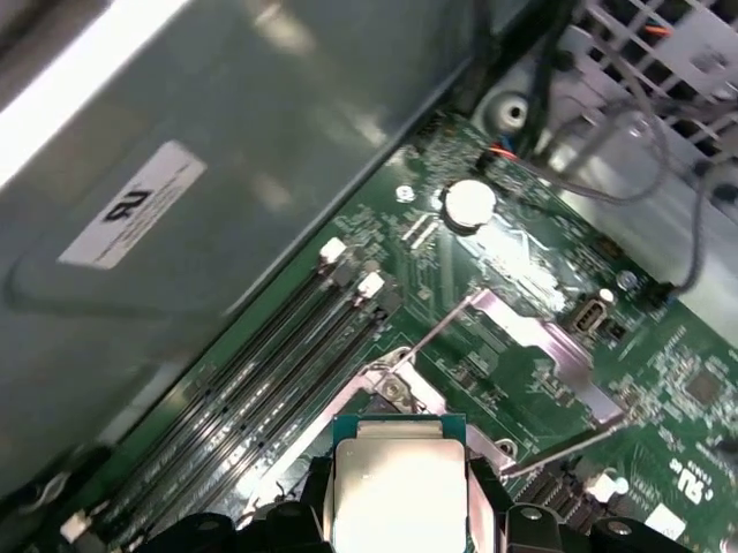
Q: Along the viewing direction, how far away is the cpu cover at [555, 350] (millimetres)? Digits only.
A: 138
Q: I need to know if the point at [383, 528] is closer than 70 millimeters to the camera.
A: no
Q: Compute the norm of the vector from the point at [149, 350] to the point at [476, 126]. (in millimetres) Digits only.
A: 172
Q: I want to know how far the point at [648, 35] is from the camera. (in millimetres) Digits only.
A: 178
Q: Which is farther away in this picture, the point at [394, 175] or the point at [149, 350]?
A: point at [394, 175]
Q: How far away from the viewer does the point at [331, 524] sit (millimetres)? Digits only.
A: 140
